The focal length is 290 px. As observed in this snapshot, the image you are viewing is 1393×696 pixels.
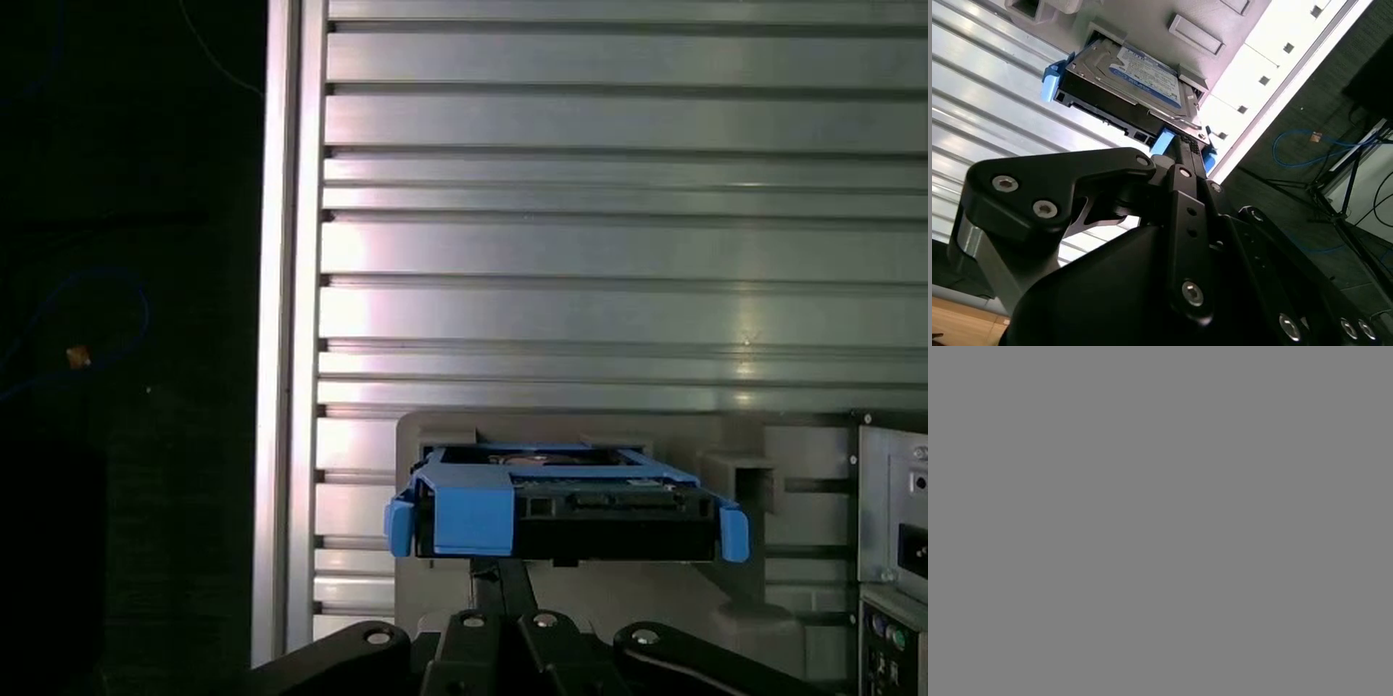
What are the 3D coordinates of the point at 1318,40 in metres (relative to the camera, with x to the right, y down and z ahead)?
(0.165, -0.138, 0.296)

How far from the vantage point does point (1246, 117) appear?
343 mm

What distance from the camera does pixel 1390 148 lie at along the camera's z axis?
1.161 meters

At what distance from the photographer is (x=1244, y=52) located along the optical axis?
0.995 feet

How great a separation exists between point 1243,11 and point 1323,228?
1.554 metres

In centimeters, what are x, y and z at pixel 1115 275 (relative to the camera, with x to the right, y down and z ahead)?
(-1.1, 2.5, 6.9)

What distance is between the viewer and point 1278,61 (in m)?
0.308

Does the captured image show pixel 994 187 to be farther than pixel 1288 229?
No

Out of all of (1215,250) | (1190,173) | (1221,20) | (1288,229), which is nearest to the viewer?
(1215,250)

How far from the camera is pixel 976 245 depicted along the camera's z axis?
75 millimetres

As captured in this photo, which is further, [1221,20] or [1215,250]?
[1221,20]

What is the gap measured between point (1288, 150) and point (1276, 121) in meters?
0.160

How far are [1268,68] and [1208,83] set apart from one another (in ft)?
0.224

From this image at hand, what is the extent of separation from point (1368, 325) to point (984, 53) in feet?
1.233

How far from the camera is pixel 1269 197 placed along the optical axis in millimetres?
1426

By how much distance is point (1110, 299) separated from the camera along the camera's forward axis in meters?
0.063

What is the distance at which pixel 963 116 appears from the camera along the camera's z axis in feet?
1.122

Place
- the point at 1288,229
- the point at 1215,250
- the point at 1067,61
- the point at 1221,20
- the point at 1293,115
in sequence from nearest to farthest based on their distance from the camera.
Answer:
the point at 1215,250, the point at 1067,61, the point at 1221,20, the point at 1293,115, the point at 1288,229

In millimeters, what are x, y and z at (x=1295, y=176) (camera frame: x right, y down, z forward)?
(645, 23, 1371)

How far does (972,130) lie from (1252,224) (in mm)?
371

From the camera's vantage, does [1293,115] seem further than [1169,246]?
Yes

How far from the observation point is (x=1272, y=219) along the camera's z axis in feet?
4.914

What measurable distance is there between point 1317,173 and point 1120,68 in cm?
139.2
